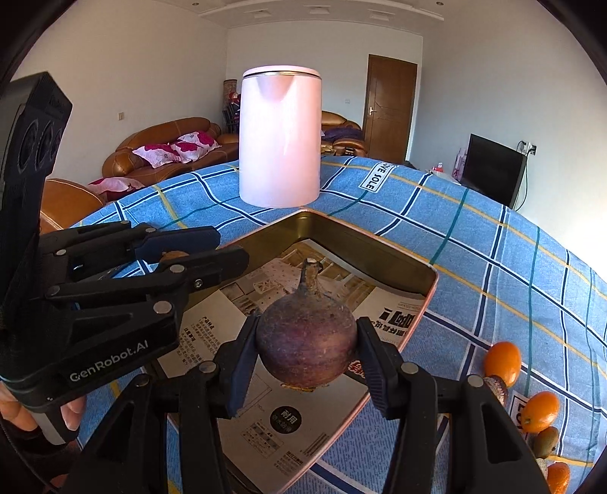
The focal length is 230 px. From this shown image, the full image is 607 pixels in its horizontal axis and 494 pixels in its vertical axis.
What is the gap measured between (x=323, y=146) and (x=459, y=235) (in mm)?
2913

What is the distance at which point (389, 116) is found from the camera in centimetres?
342.4

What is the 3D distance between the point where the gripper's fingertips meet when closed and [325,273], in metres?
0.10

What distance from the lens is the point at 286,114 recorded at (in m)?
0.27

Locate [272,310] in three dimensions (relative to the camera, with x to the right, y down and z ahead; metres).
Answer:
(-0.015, 0.022, 0.104)

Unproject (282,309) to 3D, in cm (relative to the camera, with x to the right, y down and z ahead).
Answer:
(-1.0, 2.1, 9.9)

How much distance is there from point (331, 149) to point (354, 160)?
273.0cm

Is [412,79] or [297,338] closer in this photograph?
[297,338]

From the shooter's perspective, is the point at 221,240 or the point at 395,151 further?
the point at 395,151

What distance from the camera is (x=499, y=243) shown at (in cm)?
26.0

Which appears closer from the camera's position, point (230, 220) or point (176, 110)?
point (230, 220)

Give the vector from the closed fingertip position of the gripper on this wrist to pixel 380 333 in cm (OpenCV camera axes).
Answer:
(5.6, 1.9, 3.9)

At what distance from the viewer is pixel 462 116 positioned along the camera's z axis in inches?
69.97

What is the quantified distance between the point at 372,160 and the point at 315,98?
18.0 centimetres

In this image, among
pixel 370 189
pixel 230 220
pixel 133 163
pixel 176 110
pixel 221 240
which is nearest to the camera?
pixel 221 240

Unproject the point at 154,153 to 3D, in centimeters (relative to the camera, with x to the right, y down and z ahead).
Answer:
(-141.9, -101.2, 167.7)

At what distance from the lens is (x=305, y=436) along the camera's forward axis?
10.9 centimetres

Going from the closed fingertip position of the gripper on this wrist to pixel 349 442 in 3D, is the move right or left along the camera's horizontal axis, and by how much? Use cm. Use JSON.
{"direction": "right", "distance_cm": 2.5}

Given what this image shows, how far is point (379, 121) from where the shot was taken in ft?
11.51

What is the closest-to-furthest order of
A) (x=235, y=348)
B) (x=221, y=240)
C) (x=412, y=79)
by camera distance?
(x=235, y=348), (x=221, y=240), (x=412, y=79)

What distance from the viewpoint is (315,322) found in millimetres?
92

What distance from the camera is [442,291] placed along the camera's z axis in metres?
0.21

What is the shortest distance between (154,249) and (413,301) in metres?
0.20

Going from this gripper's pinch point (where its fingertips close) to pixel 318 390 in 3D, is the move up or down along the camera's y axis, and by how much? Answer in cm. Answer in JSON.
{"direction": "down", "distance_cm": 4.6}

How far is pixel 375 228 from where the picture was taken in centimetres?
30.3

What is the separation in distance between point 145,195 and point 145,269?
175 mm

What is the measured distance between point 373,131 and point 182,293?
4461 mm
